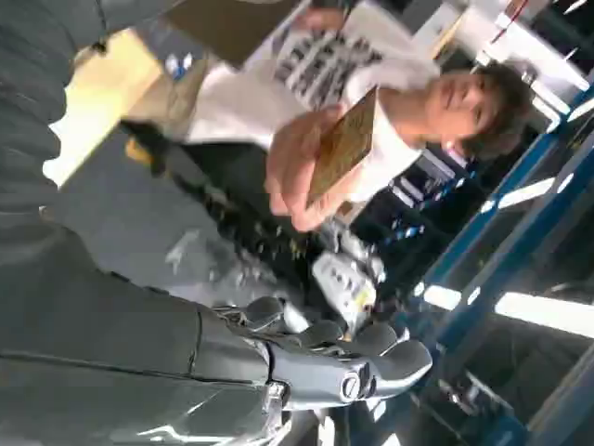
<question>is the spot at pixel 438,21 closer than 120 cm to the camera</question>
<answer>no</answer>
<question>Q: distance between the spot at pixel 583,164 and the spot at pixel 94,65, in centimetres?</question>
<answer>464.6 cm</answer>
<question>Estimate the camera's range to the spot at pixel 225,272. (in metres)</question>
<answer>2.117 m</answer>
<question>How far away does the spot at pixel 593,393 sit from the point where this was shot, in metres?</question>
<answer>1.938 m</answer>
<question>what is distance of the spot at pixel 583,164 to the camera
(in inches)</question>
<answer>152.7 in</answer>
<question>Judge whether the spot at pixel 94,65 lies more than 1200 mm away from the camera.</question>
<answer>no</answer>
